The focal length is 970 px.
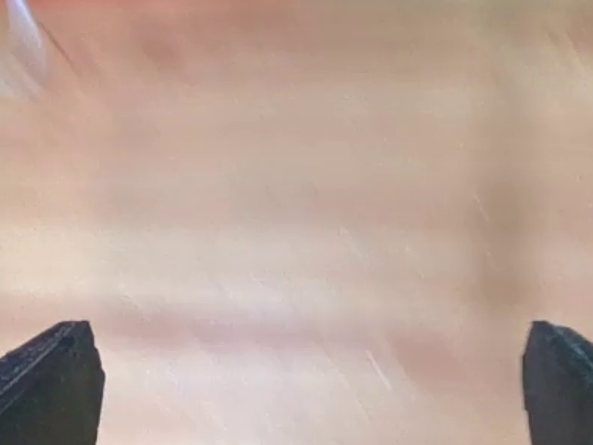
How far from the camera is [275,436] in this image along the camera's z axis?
0.997ft

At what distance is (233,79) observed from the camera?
30.6 centimetres

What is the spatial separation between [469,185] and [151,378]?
0.119 meters

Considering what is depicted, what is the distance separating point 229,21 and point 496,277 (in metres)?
0.115

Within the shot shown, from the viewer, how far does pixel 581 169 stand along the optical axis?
282 millimetres

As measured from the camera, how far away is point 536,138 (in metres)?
0.285

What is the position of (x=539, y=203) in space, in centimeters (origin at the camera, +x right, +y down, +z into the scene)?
(7.3, -0.5, 28.5)

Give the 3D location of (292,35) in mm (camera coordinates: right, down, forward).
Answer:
(-1, -58, 302)

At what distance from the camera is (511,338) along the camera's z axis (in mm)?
287

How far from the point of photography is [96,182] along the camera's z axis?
31.7cm

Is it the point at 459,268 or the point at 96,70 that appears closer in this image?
the point at 459,268

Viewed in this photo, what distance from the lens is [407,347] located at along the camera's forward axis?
29.4cm

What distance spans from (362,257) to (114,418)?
3.87 inches

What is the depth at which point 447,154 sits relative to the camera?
29.1 cm

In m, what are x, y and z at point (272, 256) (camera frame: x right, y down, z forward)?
(-0.007, 0.011, 0.304)

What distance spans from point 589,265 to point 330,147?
0.085m

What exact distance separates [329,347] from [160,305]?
57mm

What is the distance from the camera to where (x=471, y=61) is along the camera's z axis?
0.949 ft

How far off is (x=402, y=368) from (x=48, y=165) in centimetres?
13.4
